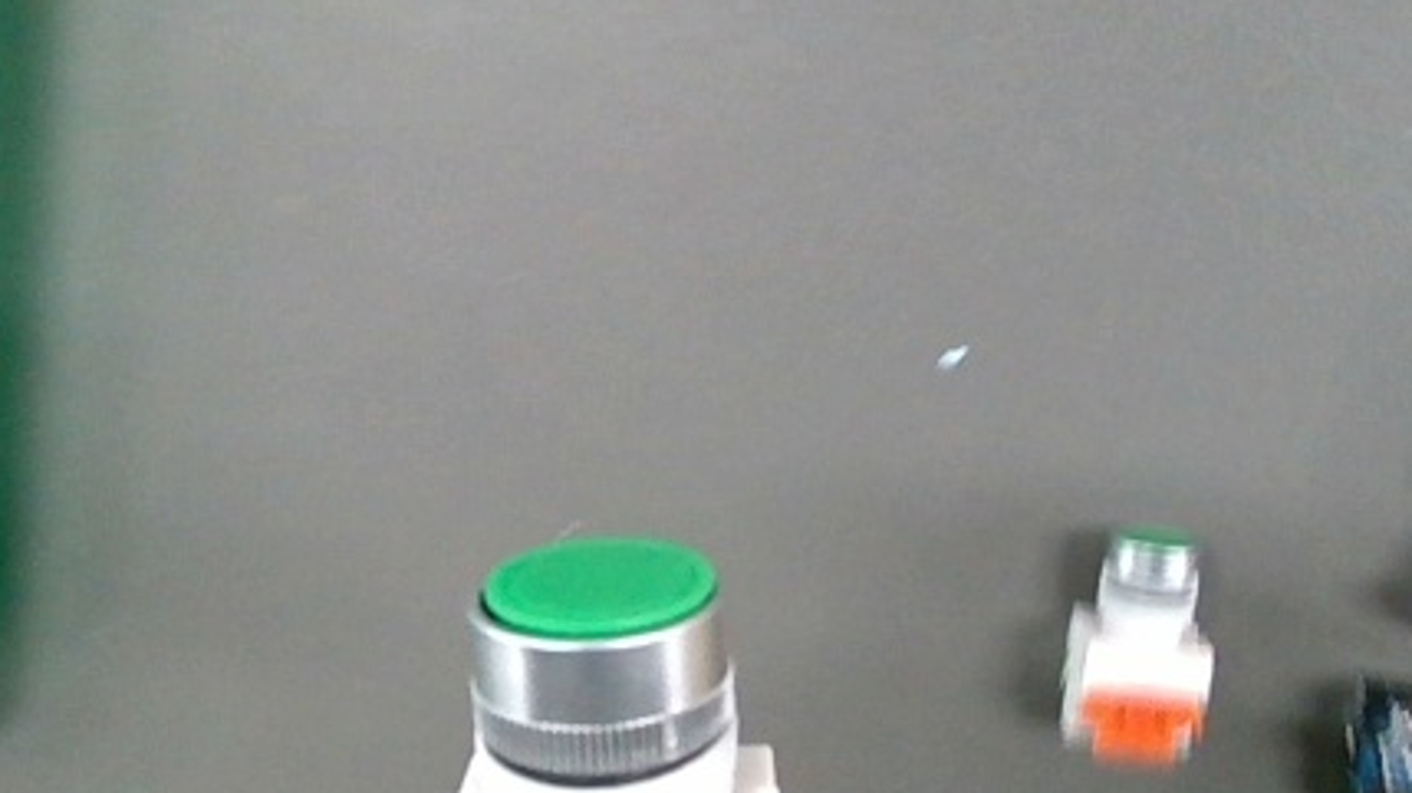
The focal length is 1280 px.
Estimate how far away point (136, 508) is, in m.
0.417
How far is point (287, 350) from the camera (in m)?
0.399
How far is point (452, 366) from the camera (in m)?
0.395
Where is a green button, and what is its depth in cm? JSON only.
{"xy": [584, 590], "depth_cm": 13.1}
